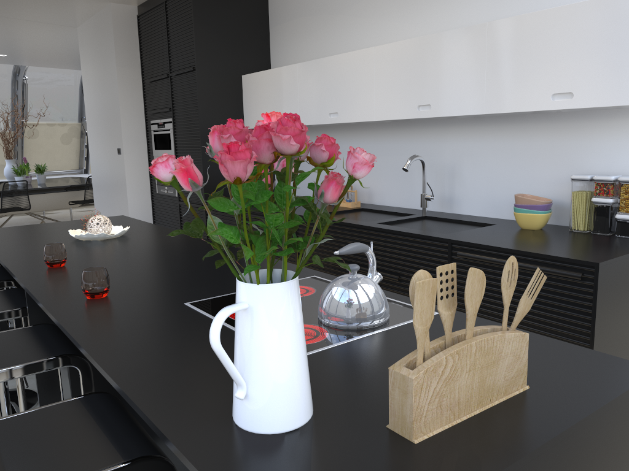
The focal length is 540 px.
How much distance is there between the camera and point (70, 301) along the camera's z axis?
1.93 metres

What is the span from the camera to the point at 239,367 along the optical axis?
3.39 ft

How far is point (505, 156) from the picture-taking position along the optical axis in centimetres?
350

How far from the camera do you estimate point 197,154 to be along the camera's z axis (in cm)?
525

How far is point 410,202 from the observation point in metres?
4.21

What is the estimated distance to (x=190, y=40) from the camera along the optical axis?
5070 mm

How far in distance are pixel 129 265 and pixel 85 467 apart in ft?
4.70

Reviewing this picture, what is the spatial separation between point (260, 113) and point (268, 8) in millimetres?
1129

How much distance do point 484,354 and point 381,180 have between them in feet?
11.2

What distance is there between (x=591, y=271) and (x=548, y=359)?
119 cm

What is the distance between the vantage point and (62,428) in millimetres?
1287

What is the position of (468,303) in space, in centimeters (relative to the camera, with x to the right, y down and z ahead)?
(30, 13, 104)

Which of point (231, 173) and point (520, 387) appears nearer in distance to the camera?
point (231, 173)

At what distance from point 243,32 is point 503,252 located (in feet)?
12.1

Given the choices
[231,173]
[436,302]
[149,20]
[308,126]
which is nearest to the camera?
[231,173]

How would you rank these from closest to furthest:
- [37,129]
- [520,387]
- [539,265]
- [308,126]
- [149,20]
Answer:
[520,387], [539,265], [308,126], [149,20], [37,129]

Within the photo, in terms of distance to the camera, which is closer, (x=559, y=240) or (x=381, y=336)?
(x=381, y=336)

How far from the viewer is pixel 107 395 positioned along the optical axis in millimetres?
1467

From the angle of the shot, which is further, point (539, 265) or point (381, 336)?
point (539, 265)

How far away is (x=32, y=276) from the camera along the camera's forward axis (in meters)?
2.31

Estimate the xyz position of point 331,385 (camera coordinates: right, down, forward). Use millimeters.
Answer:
(38, 336, 1219)

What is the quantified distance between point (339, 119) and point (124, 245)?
201cm

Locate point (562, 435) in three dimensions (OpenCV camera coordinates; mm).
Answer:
(457, 370, 1005)
